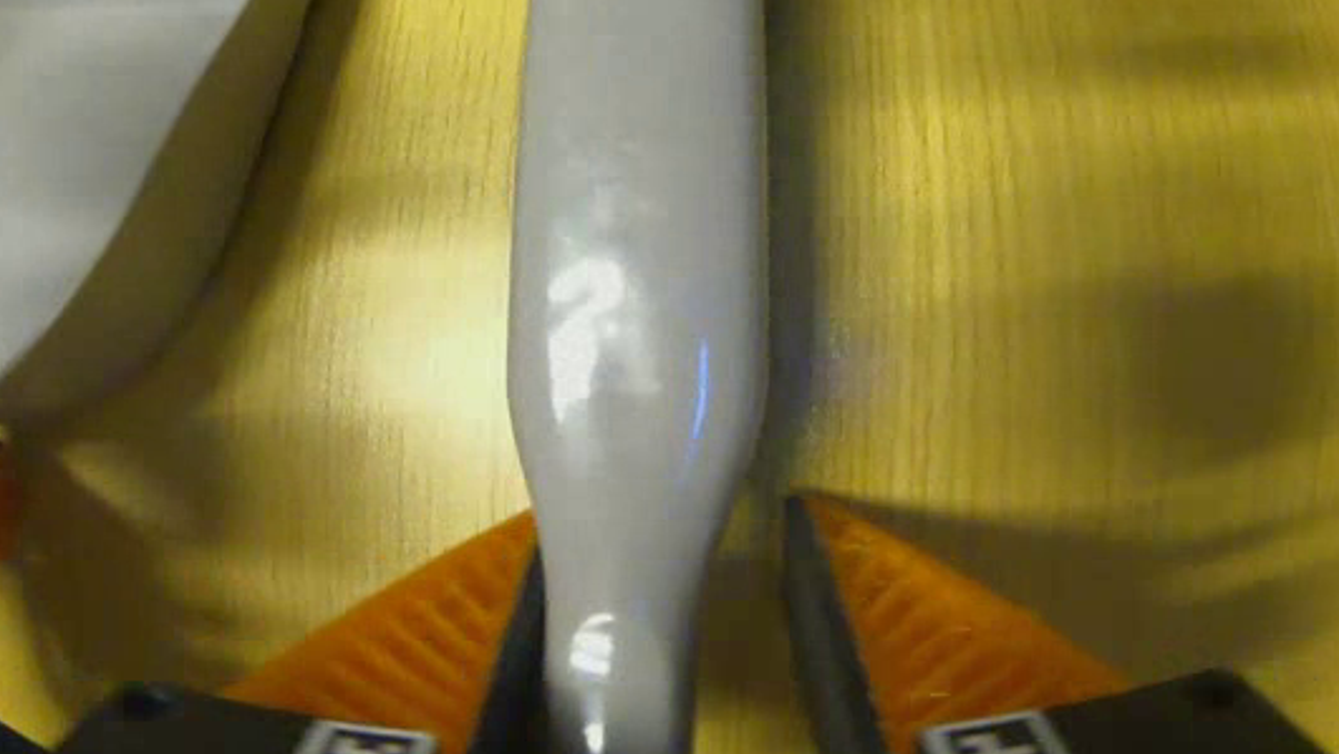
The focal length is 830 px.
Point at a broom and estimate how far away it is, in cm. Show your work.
Location: (639, 228)
Endpoints: (510, 418), (762, 418)
Apparent size = 762 - 510 = 252 px
Physical size ≈ 3.5 cm
Depth = focal length · physical size / apparent size = 830 · 3.5 / 252 = 11.5 cm
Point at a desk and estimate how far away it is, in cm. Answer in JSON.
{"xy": [1199, 26], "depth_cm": 15.2}
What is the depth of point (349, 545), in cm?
16.4
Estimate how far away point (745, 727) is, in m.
0.15
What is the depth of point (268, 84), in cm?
17.1
